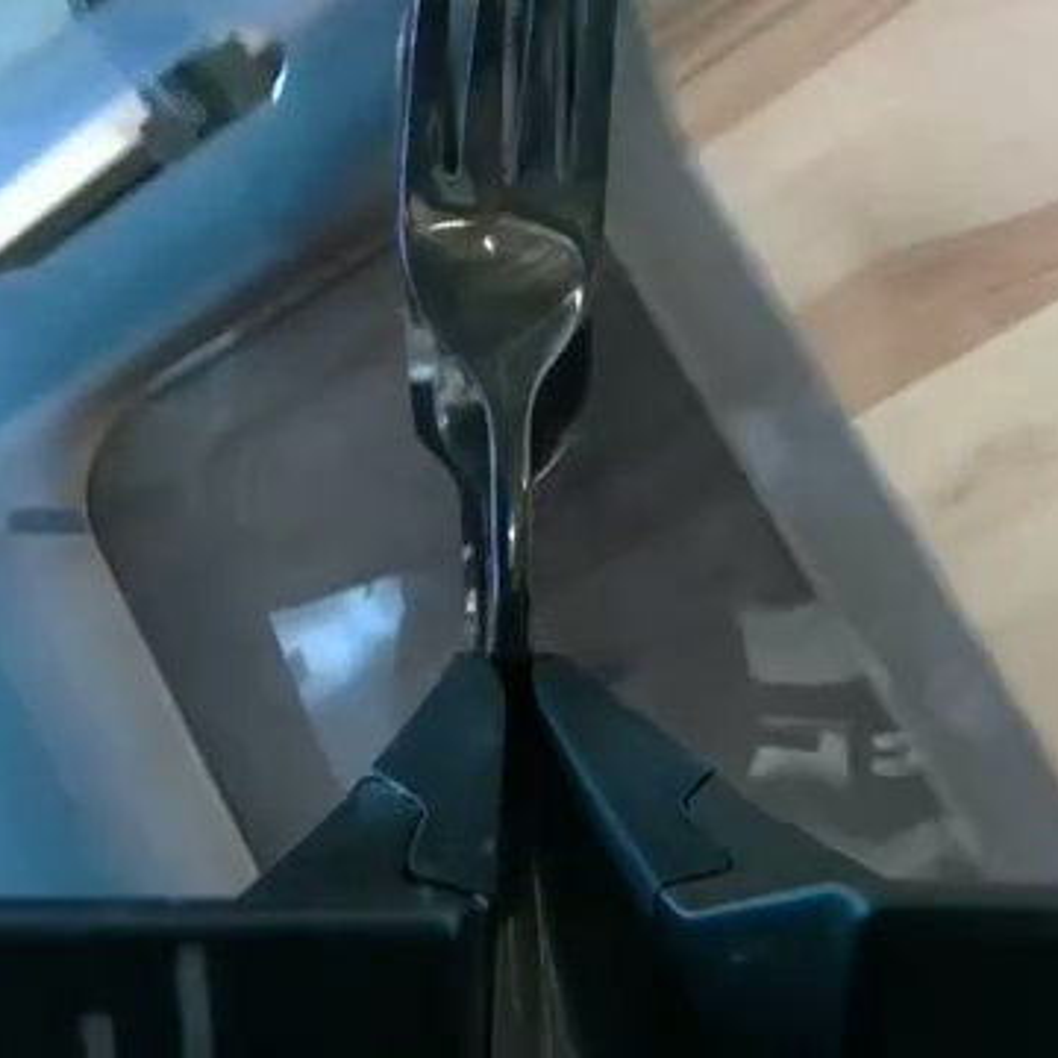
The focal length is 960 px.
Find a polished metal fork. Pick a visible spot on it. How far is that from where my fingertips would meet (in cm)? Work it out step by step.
Where the fingertips would meet: pixel (512, 704), depth ≈ 11.0 cm
Polished metal fork: pixel (512, 92), depth ≈ 11.1 cm
Forward = object depth − fingertip depth = 11.1 − 11.0 = 0.1 cm
Right of the fingertips ≈ 0.0 cm
Down from the fingertips ≈ -7.1 cm
Total distance = √(forward² + right² + down²) = √(0.1² + 0.0² + (-7.1)²) = 7.1 cm
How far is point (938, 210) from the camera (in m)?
0.168
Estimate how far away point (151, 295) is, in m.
0.190
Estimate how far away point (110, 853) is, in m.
0.201
